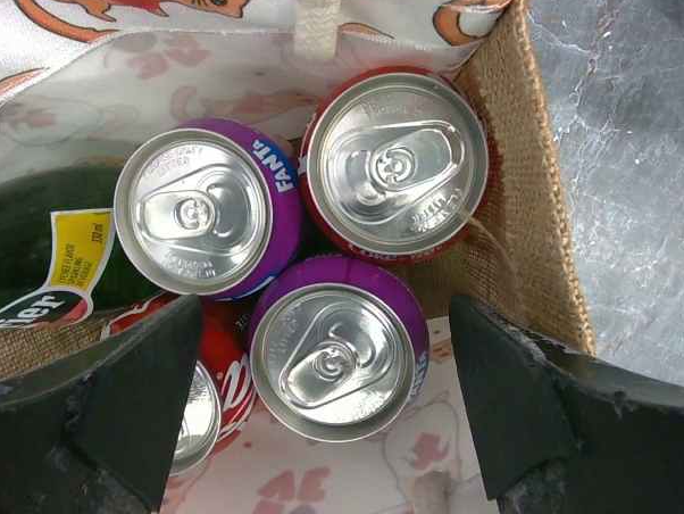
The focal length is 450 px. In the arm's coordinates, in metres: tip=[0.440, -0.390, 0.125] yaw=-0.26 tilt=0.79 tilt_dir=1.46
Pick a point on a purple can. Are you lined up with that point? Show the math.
Purple can: at (335, 361)
Where the gripper would land if lowered straight down: (323, 297)
Gap right in the image: about 0.005 m
Gap up in the image: about -0.019 m
Image right, in the arm's axes = (cos(yaw), sin(yaw)) = (cos(-0.26), sin(-0.26)) = (0.966, -0.257)
Image up, in the arm's axes = (-sin(yaw), cos(yaw)) = (0.257, 0.966)
Move = gap right * image right + gap up * image up = 0.005 * (0.966, -0.257) + (-0.019) * (0.257, 0.966) = (0.000, -0.020) m
Goal = tip + move = (0.440, -0.390) + (0.000, -0.020) = (0.440, -0.410) m
Length of the move = sqrt(0.000^2 + (-0.020)^2) = 0.02000 m
Lined up (within 0.02 m)? 0.02000 >= 0.02, so no
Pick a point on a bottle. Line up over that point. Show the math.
Bottle: at (17, 235)
Where the gripper would land if lowered straight down: (323, 297)
Gap right in the image: about -0.094 m
Gap up in the image: about 0.022 m
Image right, in the arm's axes = (cos(yaw), sin(yaw)) = (cos(-0.26), sin(-0.26)) = (0.966, -0.257)
Image up, in the arm's axes = (-sin(yaw), cos(yaw)) = (0.257, 0.966)
Move = gap right * image right + gap up * image up = -0.094 * (0.966, -0.257) + 0.022 * (0.257, 0.966) = (-0.085, 0.045) m
Goal = tip + move = (0.440, -0.390) + (-0.085, 0.045) = (0.355, -0.345) m
Length of the move = sqrt((-0.085)^2 + 0.045^2) = 0.096 m
Already lined up (within 0.02 m)? 0.096 >= 0.02, so no
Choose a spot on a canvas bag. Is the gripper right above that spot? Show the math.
Canvas bag: at (528, 196)
Where the gripper would land if lowered straight down: (323, 297)
Gap right in the image: about 0.056 m
Gap up in the image: about 0.034 m
Image right, in the arm's axes = (cos(yaw), sin(yaw)) = (cos(-0.26), sin(-0.26)) = (0.966, -0.257)
Image up, in the arm's axes = (-sin(yaw), cos(yaw)) = (0.257, 0.966)
Move = gap right * image right + gap up * image up = 0.056 * (0.966, -0.257) + 0.034 * (0.257, 0.966) = (0.063, 0.018) m
Goal = tip + move = (0.440, -0.390) + (0.063, 0.018) = (0.503, -0.372) m
Length of the move = sqrt(0.063^2 + 0.018^2) = 0.066 m
Lined up (within 0.02 m)? 0.066 >= 0.02, so no
